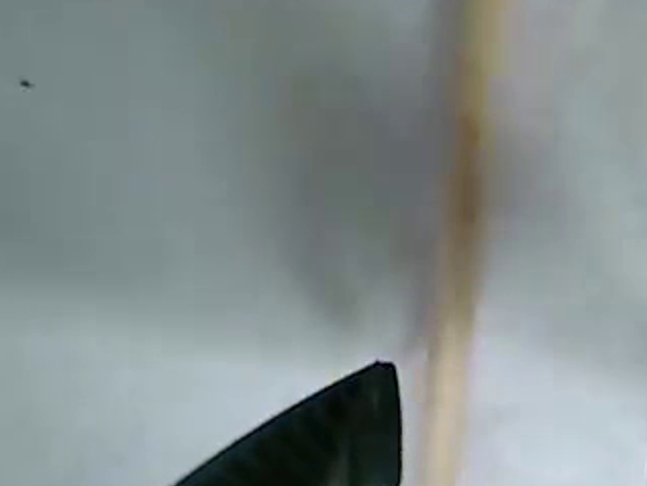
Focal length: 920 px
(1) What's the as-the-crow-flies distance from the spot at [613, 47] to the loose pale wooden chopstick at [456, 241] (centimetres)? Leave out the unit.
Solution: 3.5
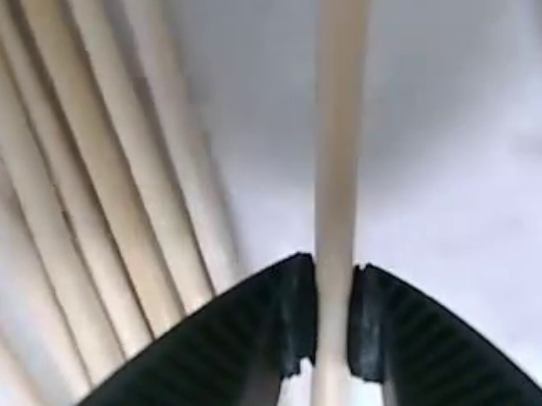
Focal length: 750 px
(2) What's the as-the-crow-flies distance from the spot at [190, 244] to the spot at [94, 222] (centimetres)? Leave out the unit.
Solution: 1.8
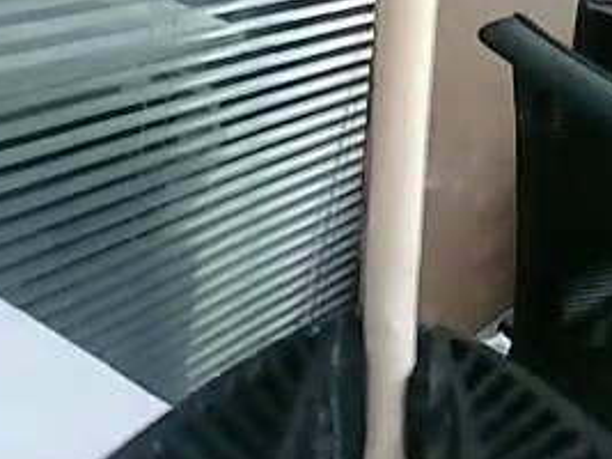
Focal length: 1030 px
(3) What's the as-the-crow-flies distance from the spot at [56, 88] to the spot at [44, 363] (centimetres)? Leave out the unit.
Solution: 34.8
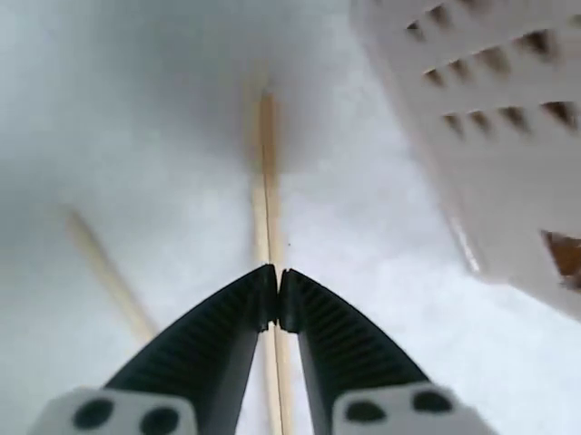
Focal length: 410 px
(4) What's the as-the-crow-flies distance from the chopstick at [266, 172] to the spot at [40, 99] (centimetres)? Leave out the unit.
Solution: 8.6
